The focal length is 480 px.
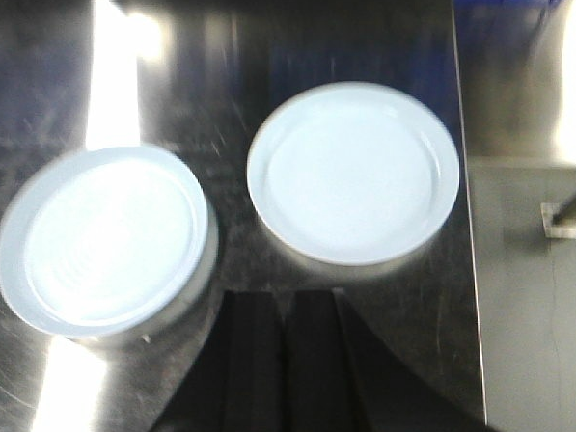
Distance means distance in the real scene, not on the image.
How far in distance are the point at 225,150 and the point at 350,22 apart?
20.5cm

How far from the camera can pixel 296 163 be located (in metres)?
0.448

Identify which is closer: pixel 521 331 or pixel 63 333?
pixel 63 333

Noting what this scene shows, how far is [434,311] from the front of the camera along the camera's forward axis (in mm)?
385

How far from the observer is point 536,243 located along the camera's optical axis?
1.179m

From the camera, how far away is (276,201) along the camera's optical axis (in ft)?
1.417

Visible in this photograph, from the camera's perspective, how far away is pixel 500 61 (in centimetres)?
102.6

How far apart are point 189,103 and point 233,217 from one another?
138 mm

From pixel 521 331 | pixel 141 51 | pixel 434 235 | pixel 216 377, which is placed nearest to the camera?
pixel 216 377

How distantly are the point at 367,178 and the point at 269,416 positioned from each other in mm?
372

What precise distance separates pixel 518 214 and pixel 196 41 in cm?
97.5

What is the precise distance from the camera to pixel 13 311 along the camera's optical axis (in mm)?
409

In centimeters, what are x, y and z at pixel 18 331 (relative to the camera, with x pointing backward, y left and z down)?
(-40.1, 22.4, 9.6)

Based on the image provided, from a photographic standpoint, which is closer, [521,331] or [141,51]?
[141,51]

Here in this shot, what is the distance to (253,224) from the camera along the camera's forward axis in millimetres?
426

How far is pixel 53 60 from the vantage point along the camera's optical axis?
0.530 meters

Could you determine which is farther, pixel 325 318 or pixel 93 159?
pixel 93 159

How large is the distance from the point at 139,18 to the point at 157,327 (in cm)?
35.9

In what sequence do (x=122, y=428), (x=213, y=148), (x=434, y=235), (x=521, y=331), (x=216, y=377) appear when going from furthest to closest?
(x=521, y=331) → (x=213, y=148) → (x=434, y=235) → (x=122, y=428) → (x=216, y=377)

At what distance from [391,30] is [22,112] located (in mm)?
402

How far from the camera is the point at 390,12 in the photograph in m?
0.516

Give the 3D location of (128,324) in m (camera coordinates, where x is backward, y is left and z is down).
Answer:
(-0.392, 0.129, 0.088)

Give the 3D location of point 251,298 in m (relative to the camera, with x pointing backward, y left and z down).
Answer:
(-0.111, 0.008, 0.019)
